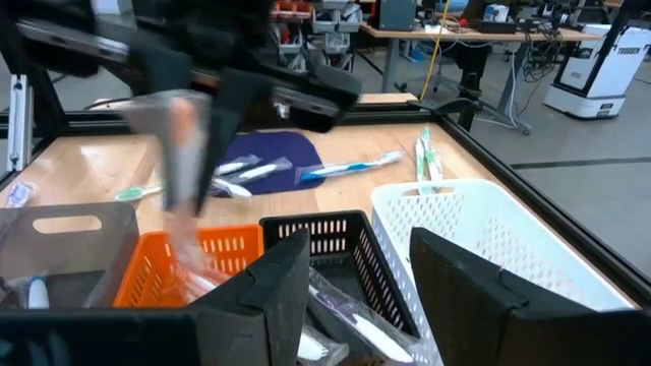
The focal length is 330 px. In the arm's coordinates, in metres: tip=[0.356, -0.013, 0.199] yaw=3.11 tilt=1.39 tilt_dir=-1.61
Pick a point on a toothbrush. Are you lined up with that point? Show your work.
Toothbrush: at (340, 169)
Going straight down, the gripper lands: below the image
Gap right in the image ≈ 0.013 m
Gap up in the image ≈ 0.366 m
Image right, in the arm's axes = (cos(yaw), sin(yaw)) = (cos(3.11), sin(3.11)) = (-1.000, 0.032)
Image up, in the arm's axes = (-sin(yaw), cos(yaw)) = (-0.032, -1.000)
Move = gap right · image right + gap up · image up = 0.013 · (-1.000, 0.032) + 0.366 · (-0.032, -1.000) = (-0.025, -0.366) m
New position = tip + move = (0.356, -0.013) + (-0.025, -0.366) = (0.331, -0.379) m
Distance to move = √((-0.025)² + (-0.366)²) = 0.367 m
Lined up (within 0.02 m)? 0.367 ≥ 0.02, so no
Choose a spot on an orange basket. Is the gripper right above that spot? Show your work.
Orange basket: at (234, 243)
Going straight down, the gripper lands: below the image
Gap right in the image ≈ -0.099 m
Gap up in the image ≈ 0.165 m
Image right, in the arm's axes = (cos(yaw), sin(yaw)) = (cos(3.11), sin(3.11)) = (-1.000, 0.032)
Image up, in the arm's axes = (-sin(yaw), cos(yaw)) = (-0.032, -1.000)
Move = gap right · image right + gap up · image up = -0.099 · (-1.000, 0.032) + 0.165 · (-0.032, -1.000) = (0.094, -0.168) m
New position = tip + move = (0.356, -0.013) + (0.094, -0.168) = (0.450, -0.181) m
Distance to move = √(0.094² + (-0.168)²) = 0.193 m
Lined up (within 0.02 m)? 0.193 ≥ 0.02, so no
